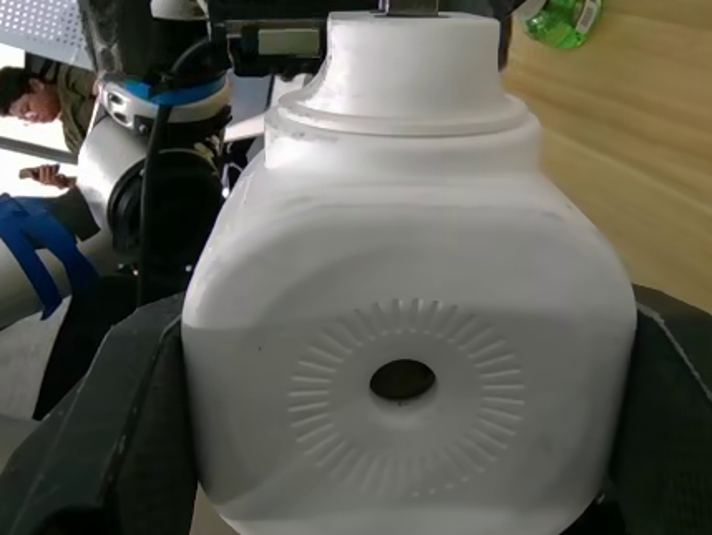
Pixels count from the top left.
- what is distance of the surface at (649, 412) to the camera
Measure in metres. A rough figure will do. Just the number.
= 0.08
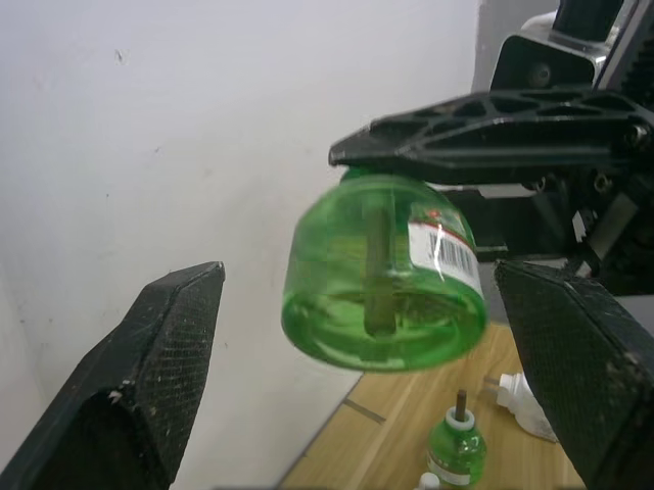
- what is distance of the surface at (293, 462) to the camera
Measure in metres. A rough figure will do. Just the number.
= 0.35
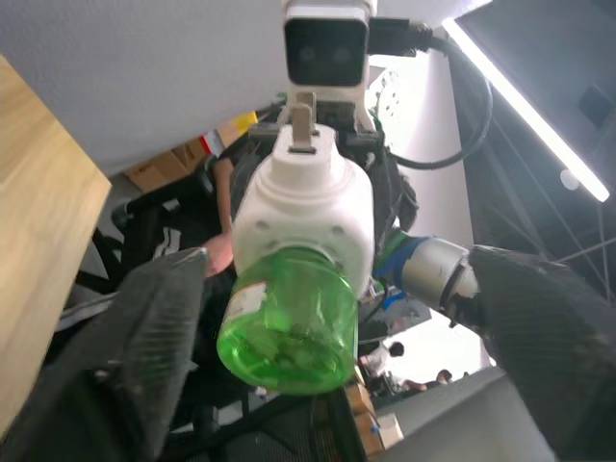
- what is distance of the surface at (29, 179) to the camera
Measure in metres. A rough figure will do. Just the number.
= 0.38
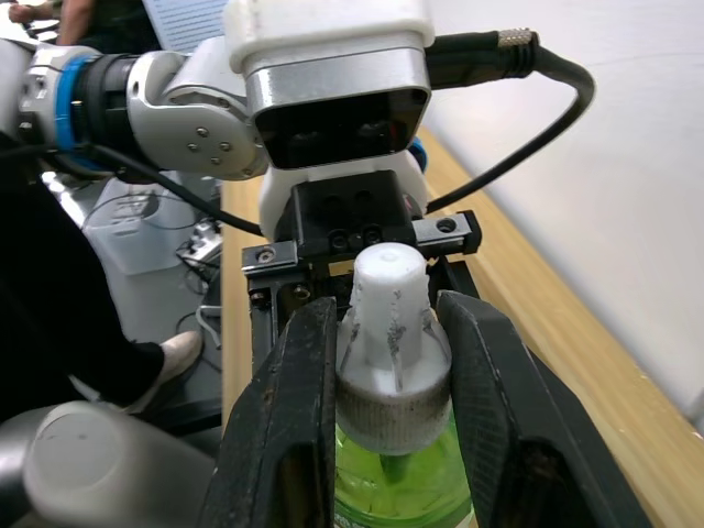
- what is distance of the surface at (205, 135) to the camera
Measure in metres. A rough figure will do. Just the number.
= 0.21
